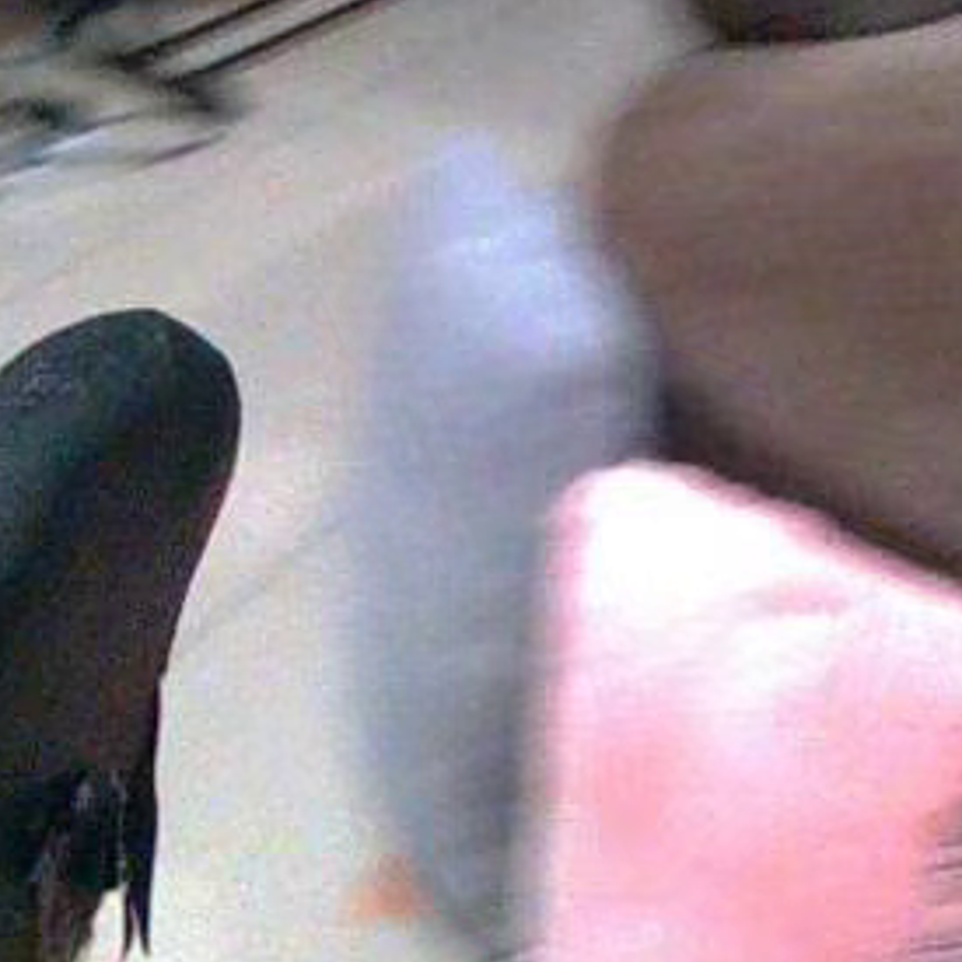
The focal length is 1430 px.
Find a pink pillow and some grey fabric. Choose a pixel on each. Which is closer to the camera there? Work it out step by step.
Pink pillow: pixel (862, 809), depth: about 49.9 cm
Grey fabric: pixel (512, 355), depth: about 62.6 cm
Comparison: 49.9 < 62.6
Answer: pink pillow
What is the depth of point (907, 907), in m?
0.490
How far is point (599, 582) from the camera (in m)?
0.596
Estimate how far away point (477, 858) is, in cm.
73.4
